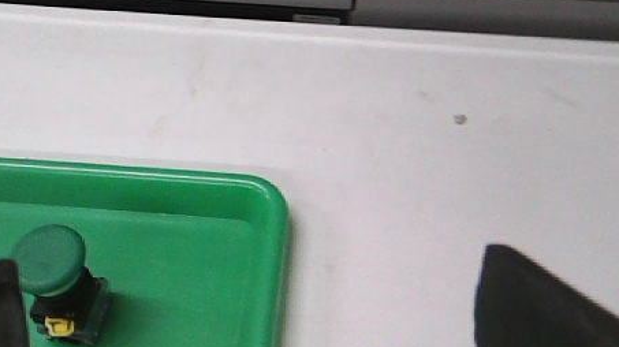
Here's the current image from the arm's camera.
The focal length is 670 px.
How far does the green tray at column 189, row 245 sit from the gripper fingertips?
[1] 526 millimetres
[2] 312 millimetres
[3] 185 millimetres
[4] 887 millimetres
[2] 312 millimetres
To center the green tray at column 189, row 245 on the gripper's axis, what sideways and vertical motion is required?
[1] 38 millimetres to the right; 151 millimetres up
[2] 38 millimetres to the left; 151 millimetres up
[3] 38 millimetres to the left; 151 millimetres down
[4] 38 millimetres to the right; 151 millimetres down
[3] 38 millimetres to the left; 151 millimetres down
